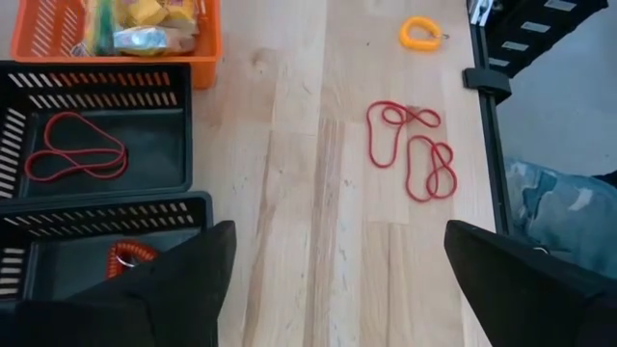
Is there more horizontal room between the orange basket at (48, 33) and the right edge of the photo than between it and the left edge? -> Yes.
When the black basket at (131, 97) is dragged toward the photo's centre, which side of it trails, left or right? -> Left.
